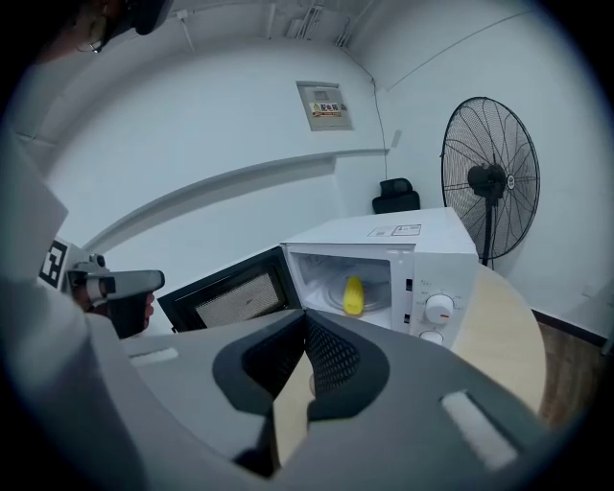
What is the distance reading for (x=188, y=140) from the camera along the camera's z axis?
77.3 cm

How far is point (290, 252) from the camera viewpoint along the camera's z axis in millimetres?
431

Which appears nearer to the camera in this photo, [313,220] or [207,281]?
[207,281]

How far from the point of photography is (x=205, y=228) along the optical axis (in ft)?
3.460

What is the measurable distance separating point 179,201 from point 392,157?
6.746 feet

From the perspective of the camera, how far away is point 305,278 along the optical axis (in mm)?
491

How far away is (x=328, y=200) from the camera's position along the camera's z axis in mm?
1341

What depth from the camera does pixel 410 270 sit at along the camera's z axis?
0.200m

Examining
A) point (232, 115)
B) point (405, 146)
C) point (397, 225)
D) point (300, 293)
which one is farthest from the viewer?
point (405, 146)

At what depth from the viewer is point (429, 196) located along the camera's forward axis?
1.123 metres

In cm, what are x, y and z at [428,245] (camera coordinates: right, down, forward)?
(16.3, 0.7, 16.2)

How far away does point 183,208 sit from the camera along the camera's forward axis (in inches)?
38.08

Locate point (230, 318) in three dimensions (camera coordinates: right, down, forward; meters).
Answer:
(-0.213, 0.219, 0.349)

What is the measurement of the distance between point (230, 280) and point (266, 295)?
12.4 cm

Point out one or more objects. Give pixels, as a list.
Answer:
- fan (489, 177)

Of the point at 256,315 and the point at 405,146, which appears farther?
the point at 405,146

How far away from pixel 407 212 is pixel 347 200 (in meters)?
0.986

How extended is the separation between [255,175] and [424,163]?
1.541 metres
